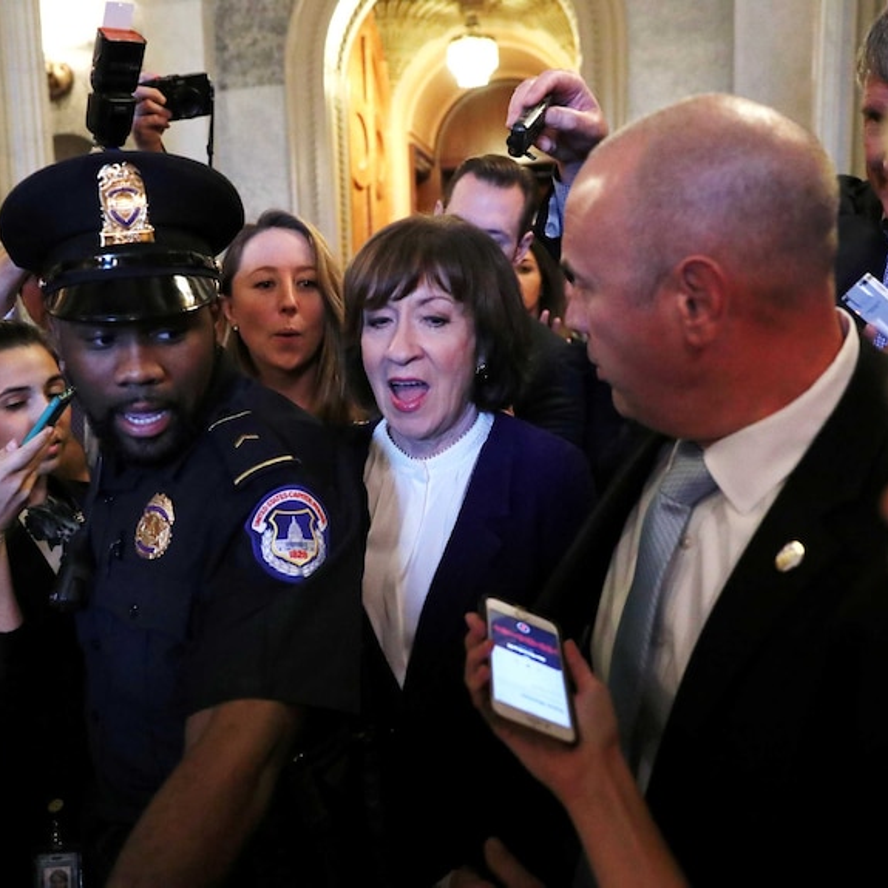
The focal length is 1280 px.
Prompt: Which would the camera see as farther away: the police officer's cap at (121, 235) or the smartphone at (528, 671)?
Response: The police officer's cap lies farther out.

Prompt: Which has the bigger maximum extent, the police officer's cap at (121, 235) or the smartphone at (528, 671)?
Response: the police officer's cap

Prompt: How much is the width of the smartphone at (528, 671)?
Response: Maybe 0.07 m.

